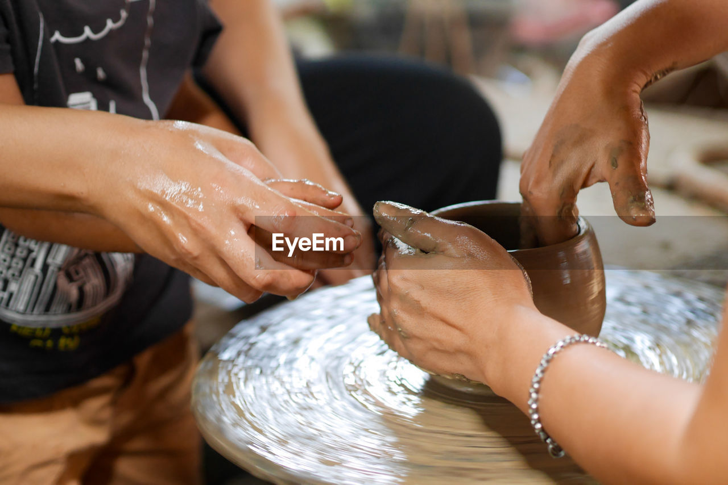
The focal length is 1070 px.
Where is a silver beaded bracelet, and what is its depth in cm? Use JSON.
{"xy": [537, 387], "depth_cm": 61.7}
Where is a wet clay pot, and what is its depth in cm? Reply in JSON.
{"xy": [546, 264], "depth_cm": 72.5}
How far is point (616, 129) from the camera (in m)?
0.73
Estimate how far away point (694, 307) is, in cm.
83.8
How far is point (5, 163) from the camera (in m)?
0.70
